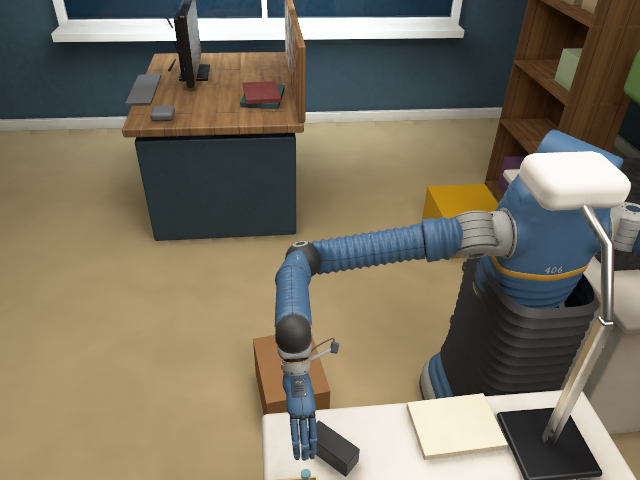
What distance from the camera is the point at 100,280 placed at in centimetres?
299.6

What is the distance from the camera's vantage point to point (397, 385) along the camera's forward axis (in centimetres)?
246.1

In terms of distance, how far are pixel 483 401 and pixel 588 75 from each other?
203.4 cm

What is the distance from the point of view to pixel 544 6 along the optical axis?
10.472 feet

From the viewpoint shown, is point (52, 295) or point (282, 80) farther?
point (282, 80)

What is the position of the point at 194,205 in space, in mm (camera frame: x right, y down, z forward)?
(-743, -204, 3164)

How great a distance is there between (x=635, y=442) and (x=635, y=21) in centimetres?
195.6

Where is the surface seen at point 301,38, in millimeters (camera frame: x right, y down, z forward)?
(-96, -1043, 2766)

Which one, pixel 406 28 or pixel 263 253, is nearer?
pixel 263 253

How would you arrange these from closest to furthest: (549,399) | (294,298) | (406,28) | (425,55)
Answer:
(294,298), (549,399), (406,28), (425,55)

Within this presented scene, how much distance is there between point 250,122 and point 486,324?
1715 mm

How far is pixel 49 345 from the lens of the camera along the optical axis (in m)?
2.607

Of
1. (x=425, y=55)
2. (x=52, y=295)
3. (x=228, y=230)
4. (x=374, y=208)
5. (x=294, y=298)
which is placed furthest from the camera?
(x=425, y=55)

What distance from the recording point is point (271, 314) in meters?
2.811

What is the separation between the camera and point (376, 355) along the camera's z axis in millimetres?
2602

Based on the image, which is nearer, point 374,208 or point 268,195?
point 268,195

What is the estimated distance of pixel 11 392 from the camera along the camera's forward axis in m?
2.384

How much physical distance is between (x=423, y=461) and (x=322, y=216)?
2.339m

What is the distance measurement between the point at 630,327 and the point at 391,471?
1051mm

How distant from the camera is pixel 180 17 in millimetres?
2966

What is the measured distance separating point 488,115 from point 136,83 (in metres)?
3.107

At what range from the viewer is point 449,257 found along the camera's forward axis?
5.231 feet

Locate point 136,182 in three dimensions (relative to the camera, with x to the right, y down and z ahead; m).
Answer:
(-1.323, -0.415, 3.851)
